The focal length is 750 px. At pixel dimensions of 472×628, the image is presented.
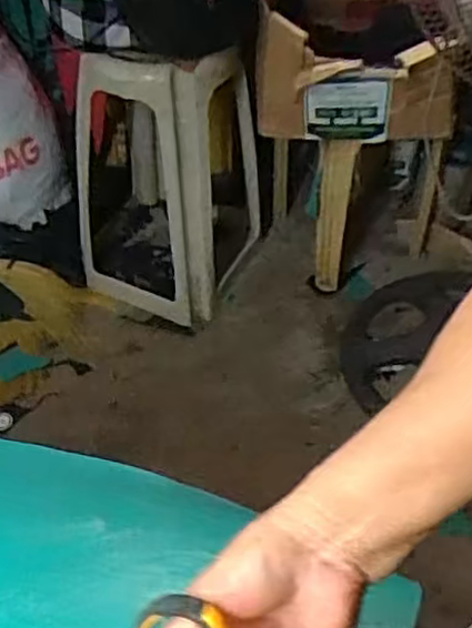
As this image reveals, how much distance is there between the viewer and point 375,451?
0.364 metres

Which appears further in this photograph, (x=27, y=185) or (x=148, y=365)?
(x=27, y=185)

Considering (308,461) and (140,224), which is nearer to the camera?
(308,461)

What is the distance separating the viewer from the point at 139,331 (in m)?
1.673

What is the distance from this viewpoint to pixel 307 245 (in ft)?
6.061

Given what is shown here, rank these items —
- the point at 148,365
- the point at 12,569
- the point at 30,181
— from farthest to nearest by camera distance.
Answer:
the point at 30,181 > the point at 148,365 > the point at 12,569

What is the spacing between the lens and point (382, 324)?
1.644 meters

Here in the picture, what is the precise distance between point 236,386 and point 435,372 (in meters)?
1.166

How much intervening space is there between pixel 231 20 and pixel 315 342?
647 mm

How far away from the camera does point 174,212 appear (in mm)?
1586

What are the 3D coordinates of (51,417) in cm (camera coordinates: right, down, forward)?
(-37.4, 21.1, 149.7)

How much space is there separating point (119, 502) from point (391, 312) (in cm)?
117.7

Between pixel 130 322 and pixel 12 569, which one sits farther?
pixel 130 322

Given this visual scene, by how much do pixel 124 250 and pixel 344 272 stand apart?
0.525 meters

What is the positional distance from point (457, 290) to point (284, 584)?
1.395m

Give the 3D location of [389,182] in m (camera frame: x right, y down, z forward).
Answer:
(0.371, -0.316, 1.917)

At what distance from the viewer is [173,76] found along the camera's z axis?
54.49 inches

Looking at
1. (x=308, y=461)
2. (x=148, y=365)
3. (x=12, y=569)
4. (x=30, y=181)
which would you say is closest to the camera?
(x=12, y=569)

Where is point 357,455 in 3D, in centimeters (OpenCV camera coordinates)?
(5.9, 6.9, 36.7)

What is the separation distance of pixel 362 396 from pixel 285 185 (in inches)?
20.89

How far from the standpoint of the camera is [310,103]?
1.318 meters

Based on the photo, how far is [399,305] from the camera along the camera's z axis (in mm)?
1669

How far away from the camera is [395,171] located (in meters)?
1.903
